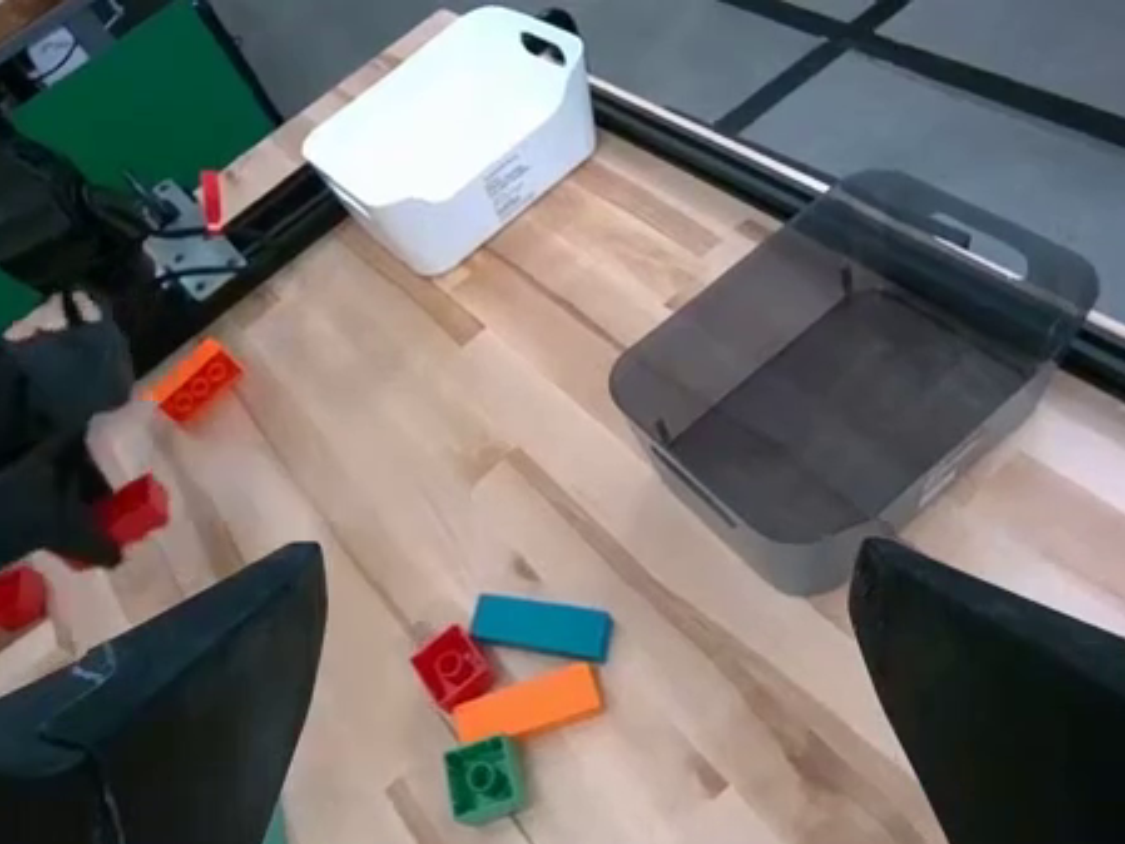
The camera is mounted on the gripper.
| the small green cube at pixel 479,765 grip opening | 1.4in |
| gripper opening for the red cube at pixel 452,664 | 1.3in |
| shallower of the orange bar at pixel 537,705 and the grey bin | the orange bar |
